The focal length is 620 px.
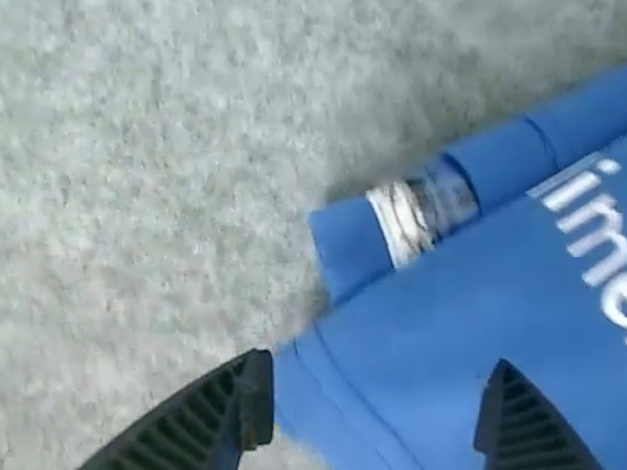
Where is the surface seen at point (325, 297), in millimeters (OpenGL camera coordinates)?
(3, -18, -180)

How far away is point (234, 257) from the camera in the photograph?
17.8cm

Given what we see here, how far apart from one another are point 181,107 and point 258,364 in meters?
0.079

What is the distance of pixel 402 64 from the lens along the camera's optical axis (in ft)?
0.544

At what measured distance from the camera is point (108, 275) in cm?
18.0

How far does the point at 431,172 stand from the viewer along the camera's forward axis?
0.536 feet

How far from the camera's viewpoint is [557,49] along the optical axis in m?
0.164

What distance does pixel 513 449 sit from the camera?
9.7 centimetres

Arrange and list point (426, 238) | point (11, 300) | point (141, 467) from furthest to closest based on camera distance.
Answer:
point (11, 300) > point (426, 238) > point (141, 467)

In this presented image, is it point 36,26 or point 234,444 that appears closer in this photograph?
point 234,444

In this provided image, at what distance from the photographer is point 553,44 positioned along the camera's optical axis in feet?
0.537

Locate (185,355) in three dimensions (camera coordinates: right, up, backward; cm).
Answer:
(-3.8, -3.6, -18.4)

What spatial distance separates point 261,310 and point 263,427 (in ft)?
0.206

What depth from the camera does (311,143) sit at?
6.71 inches

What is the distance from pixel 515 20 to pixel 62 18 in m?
0.117

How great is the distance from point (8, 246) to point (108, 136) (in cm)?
4.4

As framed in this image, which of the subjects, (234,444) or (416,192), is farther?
(416,192)

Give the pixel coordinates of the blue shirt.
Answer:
(580, 391)
